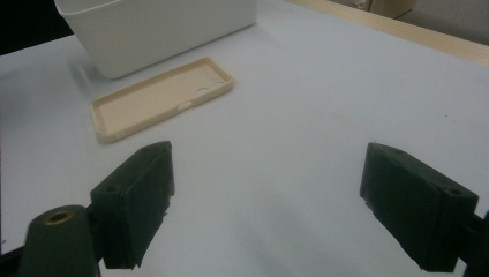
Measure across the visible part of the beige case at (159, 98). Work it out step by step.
True span ≈ 16.6 cm
Opposite edges: (94, 125), (225, 72)
Apparent span = √((225 - 94)² + (125 - 72)²) = 141 px
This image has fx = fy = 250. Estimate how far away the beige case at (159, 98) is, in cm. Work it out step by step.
Distance = focal length × true span / apparent span = 250 × 16.6 / 141 = 29.4 cm
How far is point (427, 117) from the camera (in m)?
0.247
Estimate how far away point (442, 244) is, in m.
0.066
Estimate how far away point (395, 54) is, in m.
0.325
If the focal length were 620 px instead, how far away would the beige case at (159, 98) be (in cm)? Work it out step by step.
Distance = focal length × true span / apparent span = 620 × 16.6 / 141 = 73.0 cm
